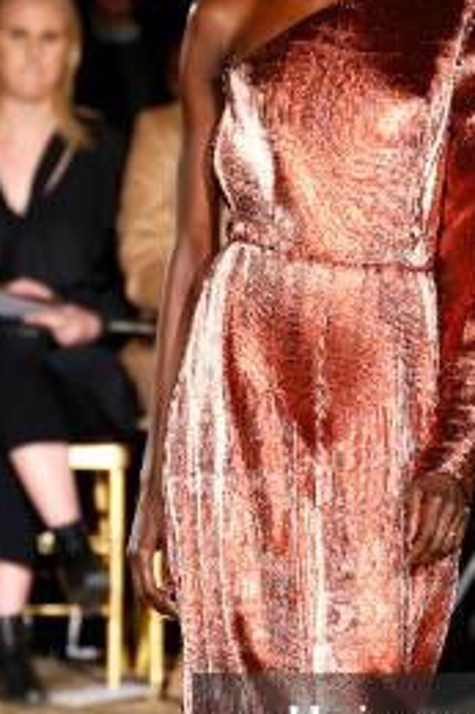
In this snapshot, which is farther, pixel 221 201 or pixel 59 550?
pixel 59 550

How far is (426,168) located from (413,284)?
0.12 meters

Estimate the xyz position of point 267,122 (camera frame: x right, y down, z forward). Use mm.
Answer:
(30, -231, 6658)

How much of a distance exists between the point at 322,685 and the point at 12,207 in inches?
318

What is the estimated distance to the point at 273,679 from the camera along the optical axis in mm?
6621

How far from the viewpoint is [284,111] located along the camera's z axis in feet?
21.8

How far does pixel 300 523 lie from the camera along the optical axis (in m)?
6.64

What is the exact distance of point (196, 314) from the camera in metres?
6.77

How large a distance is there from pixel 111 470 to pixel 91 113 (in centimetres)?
91

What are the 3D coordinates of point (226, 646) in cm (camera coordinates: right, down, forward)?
(-1, 28, 663)

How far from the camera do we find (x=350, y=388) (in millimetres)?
6665

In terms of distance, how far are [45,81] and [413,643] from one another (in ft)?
26.5

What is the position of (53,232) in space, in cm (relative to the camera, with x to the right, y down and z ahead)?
(-40, -27, 1464)

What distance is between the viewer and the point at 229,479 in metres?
6.66

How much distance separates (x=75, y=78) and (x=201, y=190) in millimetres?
8931

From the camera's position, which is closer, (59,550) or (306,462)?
(306,462)

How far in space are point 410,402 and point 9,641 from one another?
7.48 meters

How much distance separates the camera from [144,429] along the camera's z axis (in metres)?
14.5

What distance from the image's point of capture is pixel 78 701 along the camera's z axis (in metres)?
14.2

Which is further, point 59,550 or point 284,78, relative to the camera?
point 59,550

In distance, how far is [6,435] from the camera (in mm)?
14150
